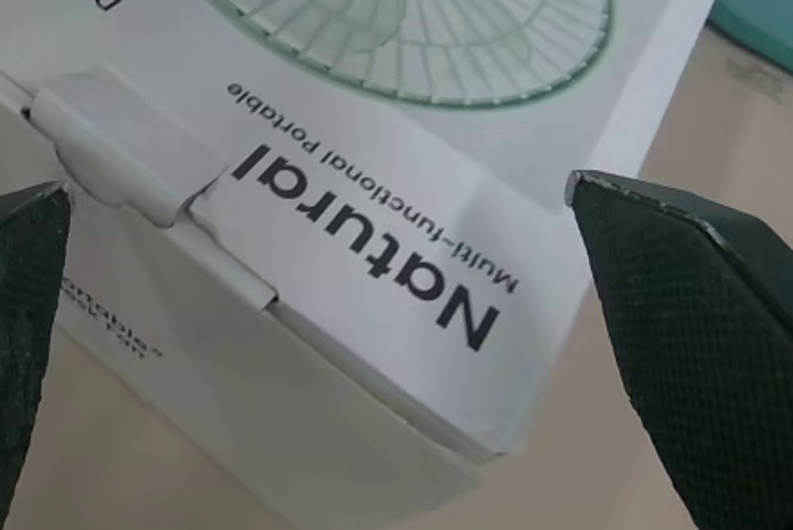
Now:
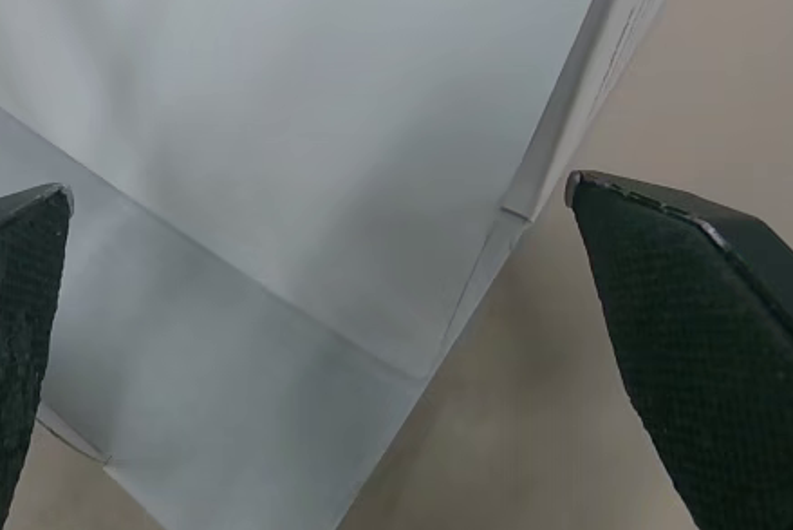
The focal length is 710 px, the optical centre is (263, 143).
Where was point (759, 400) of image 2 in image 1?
on the gripper
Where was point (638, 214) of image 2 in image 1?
on the gripper
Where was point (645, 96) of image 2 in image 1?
hidden
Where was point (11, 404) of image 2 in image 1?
on the gripper
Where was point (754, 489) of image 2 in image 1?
on the gripper
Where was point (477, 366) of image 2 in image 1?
out of view
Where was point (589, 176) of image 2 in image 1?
on the gripper
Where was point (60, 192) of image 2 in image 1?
on the gripper
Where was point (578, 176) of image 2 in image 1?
on the gripper
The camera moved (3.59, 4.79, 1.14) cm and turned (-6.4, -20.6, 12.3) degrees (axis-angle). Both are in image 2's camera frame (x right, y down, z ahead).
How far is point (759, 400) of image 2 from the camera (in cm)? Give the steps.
Same point in image 1: it moves with the camera, so can't triangulate
Depth ≈ 6.3 cm
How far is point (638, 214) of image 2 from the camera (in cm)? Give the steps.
Same point in image 1: it moves with the camera, so can't triangulate
Depth ≈ 8.4 cm
